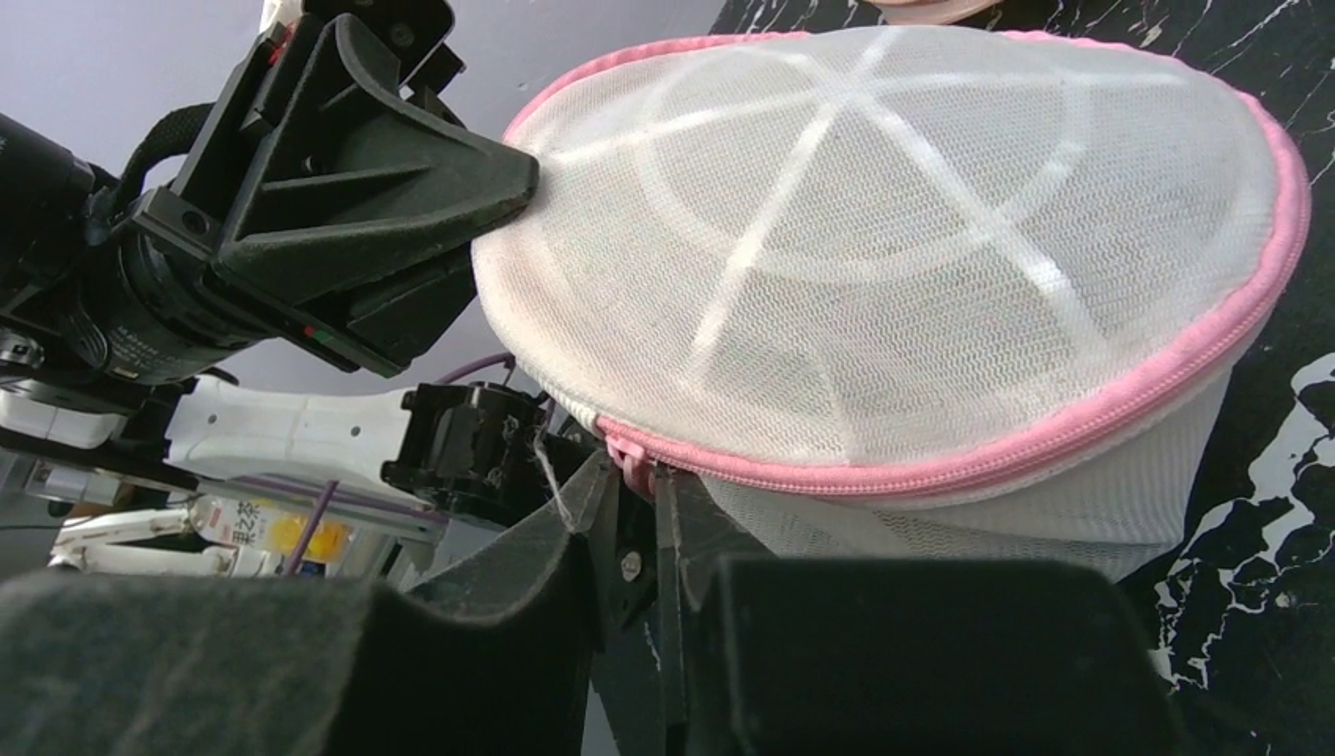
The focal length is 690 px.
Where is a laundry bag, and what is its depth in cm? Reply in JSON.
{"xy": [882, 276], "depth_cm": 12.0}
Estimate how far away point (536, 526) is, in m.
0.099
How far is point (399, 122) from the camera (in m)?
0.183
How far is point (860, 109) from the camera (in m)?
0.134
